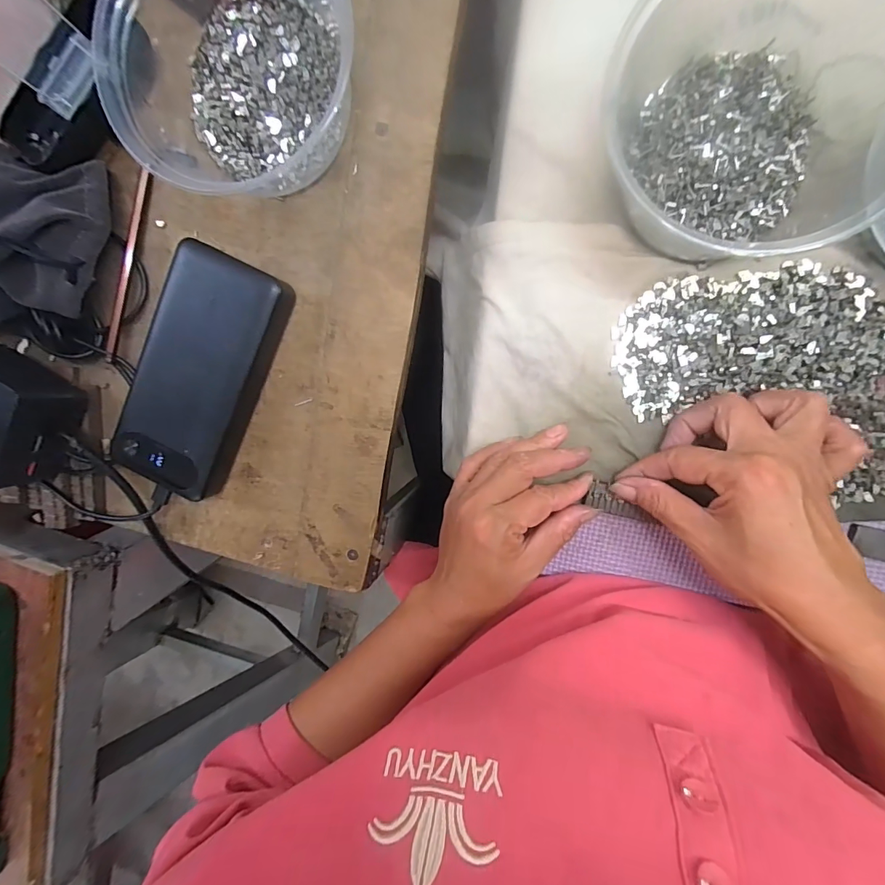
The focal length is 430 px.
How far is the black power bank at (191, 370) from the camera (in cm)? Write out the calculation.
Endpoints: (240, 261), (157, 485)
Real size ≈ 15.6 cm
Size in pixels = √((240 − 157)² + (485 − 261)²) = 239 px
Depth = focal length × real size / size in pixels = 430 × 15.6 / 239 = 28.1 cm
